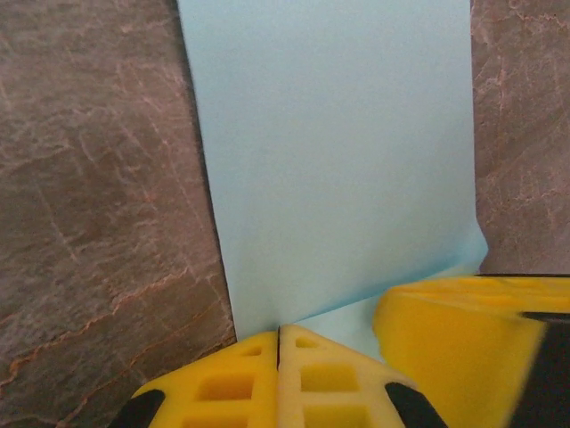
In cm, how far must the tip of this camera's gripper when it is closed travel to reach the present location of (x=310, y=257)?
2.4

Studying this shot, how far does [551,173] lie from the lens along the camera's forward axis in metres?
0.152

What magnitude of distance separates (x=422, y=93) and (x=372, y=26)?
0.087ft

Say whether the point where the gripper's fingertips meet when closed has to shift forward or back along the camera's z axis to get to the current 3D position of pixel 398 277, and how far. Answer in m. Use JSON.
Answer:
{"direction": "forward", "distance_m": 0.020}

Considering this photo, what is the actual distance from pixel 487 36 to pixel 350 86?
2.51 inches

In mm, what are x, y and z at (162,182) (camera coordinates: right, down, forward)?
(-25, -7, 74)

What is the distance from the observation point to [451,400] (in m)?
0.077

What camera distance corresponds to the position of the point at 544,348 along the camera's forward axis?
0.222 feet

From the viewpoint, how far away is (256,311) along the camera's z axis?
8.9 centimetres

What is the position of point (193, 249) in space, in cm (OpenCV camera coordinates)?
(-2.0, 0.8, 7.9)

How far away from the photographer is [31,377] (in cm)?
6.7

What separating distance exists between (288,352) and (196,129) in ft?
0.170

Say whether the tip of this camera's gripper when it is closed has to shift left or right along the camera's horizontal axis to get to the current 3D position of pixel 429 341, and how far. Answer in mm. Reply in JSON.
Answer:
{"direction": "right", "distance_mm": 35}

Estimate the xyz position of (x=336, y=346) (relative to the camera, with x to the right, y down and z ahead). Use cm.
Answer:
(1.2, 2.9, 7.8)

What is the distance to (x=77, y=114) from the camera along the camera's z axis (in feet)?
0.214

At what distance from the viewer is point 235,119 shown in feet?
0.263

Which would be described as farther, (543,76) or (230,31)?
(543,76)

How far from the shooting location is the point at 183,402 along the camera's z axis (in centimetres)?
5.8

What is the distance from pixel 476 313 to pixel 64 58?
9.7 cm

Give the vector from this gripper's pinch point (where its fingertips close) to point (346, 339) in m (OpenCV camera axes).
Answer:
(0.018, 0.003, 0.011)

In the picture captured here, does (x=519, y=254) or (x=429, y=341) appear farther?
(x=519, y=254)

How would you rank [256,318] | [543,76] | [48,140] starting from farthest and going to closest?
[543,76]
[256,318]
[48,140]

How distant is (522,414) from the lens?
0.226 ft

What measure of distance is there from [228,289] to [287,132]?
0.135ft

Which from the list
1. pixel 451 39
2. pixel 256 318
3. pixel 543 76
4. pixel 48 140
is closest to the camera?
pixel 48 140

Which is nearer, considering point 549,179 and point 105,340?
point 105,340

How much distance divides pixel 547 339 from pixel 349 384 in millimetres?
39
